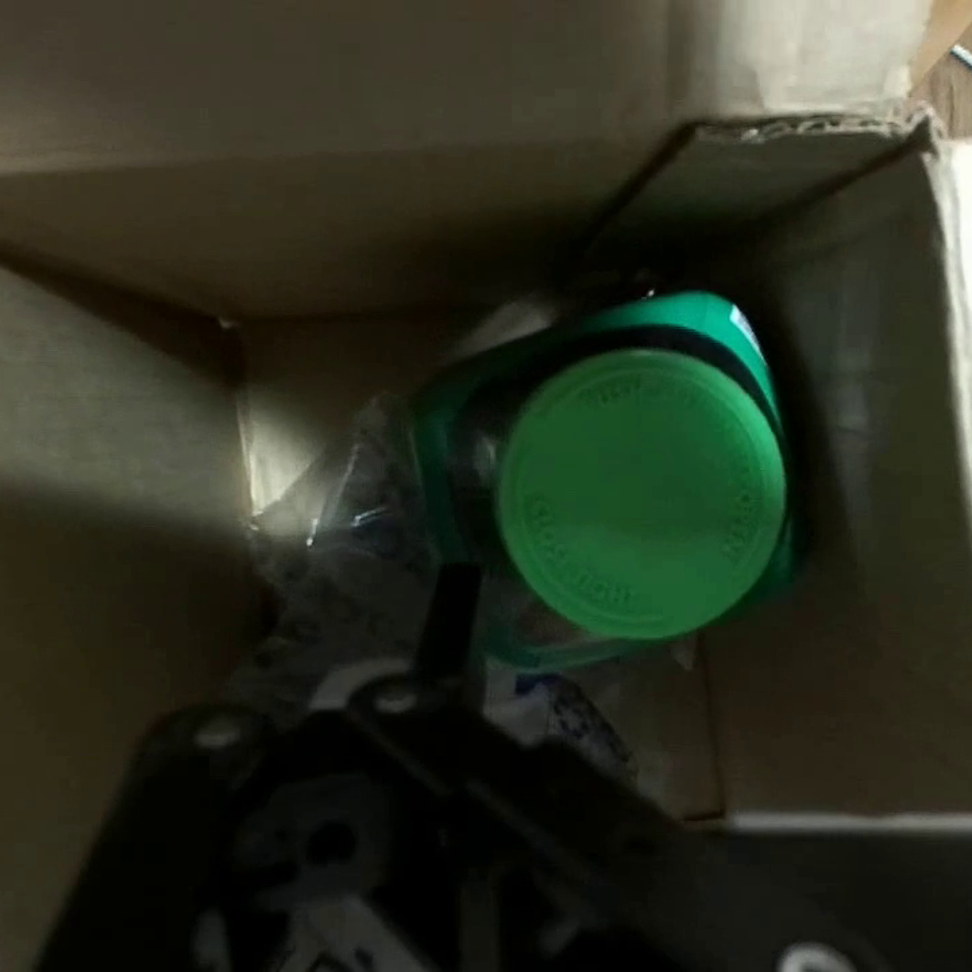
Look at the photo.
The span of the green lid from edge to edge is 5.7cm.
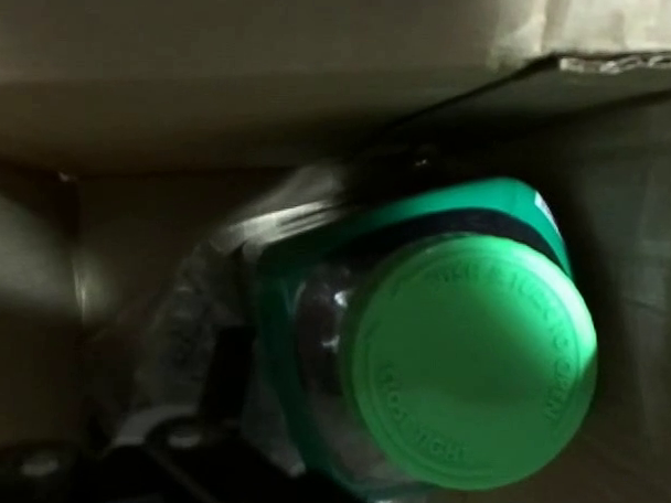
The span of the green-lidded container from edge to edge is 8.3cm.
